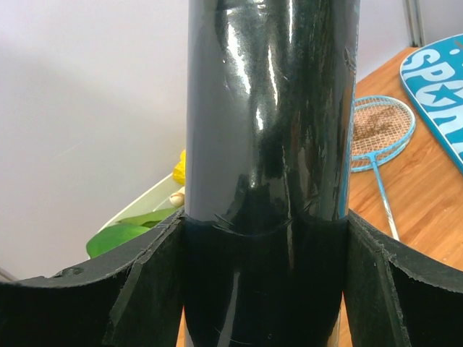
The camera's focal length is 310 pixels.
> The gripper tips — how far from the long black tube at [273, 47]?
8.0 centimeters
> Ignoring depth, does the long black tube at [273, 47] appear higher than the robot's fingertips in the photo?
yes
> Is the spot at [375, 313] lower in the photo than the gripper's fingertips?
yes
